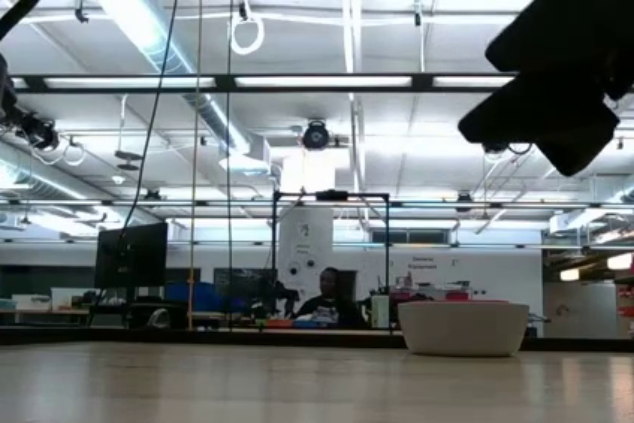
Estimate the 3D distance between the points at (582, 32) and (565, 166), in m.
0.118
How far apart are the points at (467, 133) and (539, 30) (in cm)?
5.1
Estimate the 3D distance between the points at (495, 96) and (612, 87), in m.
0.064
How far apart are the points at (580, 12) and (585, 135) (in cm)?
7.4
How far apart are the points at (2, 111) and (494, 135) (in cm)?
25.1
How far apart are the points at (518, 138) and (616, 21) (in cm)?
6.1
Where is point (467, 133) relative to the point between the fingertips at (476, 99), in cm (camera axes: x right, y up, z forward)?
0.1, -0.8, 1.8
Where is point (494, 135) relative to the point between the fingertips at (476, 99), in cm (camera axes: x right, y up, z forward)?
1.2, -0.9, 1.9
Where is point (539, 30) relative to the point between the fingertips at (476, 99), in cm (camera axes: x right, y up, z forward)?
1.5, 1.5, -2.4
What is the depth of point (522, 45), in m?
0.166
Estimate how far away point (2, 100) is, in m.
0.249
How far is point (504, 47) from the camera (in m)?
0.168
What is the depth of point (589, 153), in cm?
25.5
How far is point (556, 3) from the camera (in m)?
0.166
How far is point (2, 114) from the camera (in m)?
0.257
